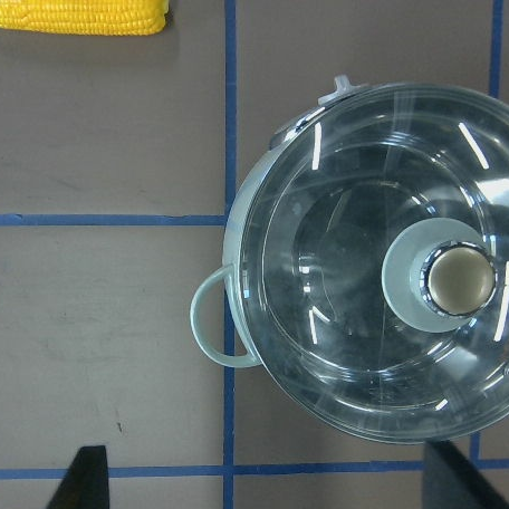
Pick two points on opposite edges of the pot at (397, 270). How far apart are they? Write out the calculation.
Physical size ≈ 24.2 cm
Edge pixels: (322, 419), (497, 101)
Size in pixels = sqrt((497 - 322)^2 + (419 - 101)^2) = 363 px
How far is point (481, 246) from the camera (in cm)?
29.9
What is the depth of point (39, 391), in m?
0.48
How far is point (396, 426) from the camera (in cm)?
36.7
